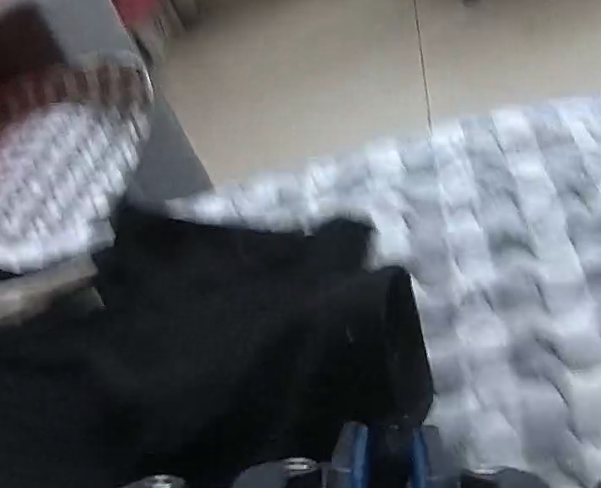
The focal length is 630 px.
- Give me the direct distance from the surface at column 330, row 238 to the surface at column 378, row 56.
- 3.8ft
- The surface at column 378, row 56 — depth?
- 4.4ft
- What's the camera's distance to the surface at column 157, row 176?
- 2.8ft
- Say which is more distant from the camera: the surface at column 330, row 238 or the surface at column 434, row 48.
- The surface at column 434, row 48
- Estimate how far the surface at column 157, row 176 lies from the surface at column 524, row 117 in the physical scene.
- 2.1ft
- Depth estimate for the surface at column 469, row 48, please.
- 4.0ft
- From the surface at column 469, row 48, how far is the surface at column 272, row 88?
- 1.5ft
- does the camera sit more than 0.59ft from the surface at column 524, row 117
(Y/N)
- Y
